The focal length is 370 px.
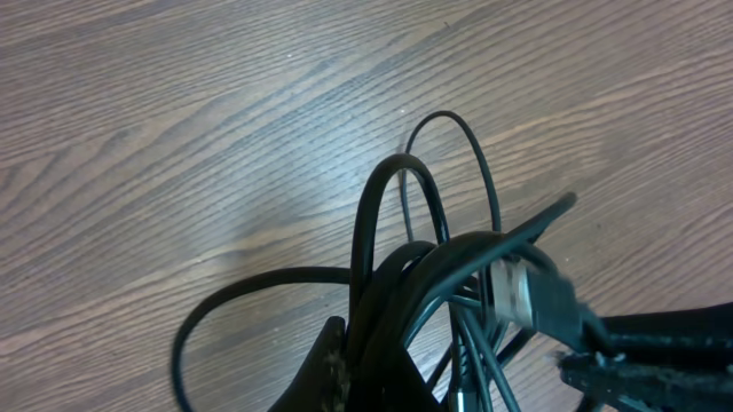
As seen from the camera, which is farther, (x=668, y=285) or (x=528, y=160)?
(x=668, y=285)

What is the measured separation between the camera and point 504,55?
36.0 cm

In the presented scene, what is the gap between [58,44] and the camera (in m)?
0.297

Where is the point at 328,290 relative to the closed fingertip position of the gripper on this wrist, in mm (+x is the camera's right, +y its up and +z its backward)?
(-34, -40, -235)

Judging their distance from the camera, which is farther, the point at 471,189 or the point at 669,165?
the point at 669,165

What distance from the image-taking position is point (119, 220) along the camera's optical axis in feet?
0.993

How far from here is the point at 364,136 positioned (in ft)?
1.105

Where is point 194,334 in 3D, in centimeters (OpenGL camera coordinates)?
(-14.6, -10.8, -31.2)

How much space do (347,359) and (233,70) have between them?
0.999ft

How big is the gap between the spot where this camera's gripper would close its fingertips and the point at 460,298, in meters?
0.039

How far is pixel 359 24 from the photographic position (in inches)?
13.26

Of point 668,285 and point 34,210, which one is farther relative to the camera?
point 668,285

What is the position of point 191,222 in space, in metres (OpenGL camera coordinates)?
(-0.148, -0.013, -0.312)

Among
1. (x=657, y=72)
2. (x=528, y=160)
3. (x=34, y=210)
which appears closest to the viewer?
(x=34, y=210)

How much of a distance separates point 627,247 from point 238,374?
0.397 meters

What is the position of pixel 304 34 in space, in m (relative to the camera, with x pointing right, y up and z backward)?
(-0.056, 0.152, -0.329)

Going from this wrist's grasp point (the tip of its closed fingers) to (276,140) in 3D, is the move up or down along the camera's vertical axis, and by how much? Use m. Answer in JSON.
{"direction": "up", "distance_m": 0.092}

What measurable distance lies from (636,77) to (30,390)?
62.1cm

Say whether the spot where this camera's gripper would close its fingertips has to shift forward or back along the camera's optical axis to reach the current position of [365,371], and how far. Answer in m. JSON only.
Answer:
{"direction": "back", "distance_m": 0.020}

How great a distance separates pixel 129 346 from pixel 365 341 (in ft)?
1.009

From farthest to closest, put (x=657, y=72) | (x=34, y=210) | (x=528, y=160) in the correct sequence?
1. (x=657, y=72)
2. (x=528, y=160)
3. (x=34, y=210)

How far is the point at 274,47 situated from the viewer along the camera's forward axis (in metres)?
0.324

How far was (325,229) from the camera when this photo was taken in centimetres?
33.0

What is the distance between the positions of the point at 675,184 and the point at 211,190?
465 mm

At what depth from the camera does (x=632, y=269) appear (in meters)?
0.382

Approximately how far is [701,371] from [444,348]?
27.1cm

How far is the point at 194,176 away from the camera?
31.3cm
